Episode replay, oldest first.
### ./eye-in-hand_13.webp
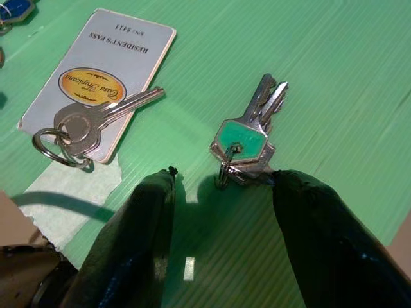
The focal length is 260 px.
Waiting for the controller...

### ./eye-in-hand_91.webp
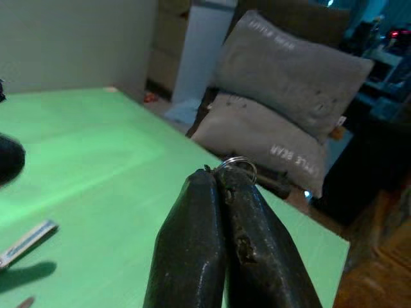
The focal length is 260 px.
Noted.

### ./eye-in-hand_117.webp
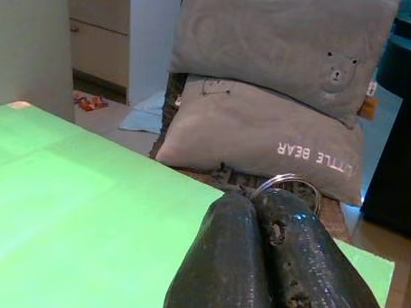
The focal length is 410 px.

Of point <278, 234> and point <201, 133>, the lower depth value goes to point <278, 234>.
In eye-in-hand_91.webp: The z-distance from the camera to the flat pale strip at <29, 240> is 0.263 m.
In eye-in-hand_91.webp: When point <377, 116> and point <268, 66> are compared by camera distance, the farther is point <377, 116>.
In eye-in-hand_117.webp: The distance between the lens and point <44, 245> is 0.399 m.
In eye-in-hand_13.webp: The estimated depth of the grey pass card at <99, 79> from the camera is 0.129 m.
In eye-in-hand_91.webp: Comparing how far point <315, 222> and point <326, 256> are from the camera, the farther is point <315, 222>.
